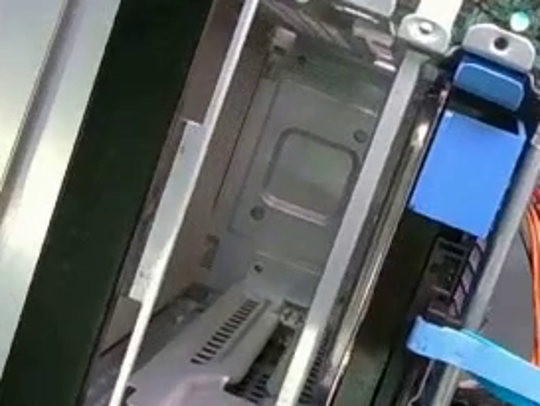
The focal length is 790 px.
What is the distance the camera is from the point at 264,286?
367 millimetres

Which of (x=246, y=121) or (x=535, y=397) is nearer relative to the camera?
(x=535, y=397)

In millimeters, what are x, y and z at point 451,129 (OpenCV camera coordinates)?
(45, -18, 192)

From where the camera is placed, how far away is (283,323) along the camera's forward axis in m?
0.34

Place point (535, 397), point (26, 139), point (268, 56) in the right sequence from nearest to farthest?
point (535, 397) < point (268, 56) < point (26, 139)

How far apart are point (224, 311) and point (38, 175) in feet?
0.41

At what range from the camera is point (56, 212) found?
0.19m

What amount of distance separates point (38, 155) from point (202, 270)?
0.309ft

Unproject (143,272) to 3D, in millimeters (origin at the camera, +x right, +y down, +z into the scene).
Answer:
(-30, 17, 199)

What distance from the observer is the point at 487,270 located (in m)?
0.20

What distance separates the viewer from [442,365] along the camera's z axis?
21.0 centimetres

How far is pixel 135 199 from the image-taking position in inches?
7.50

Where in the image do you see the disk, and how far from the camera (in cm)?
(446, 274), 20.0 cm

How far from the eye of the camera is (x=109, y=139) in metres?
0.19

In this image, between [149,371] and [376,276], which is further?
[149,371]

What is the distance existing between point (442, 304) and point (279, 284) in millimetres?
171

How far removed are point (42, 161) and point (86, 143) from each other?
0.21 m

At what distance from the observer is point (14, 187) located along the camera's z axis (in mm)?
391
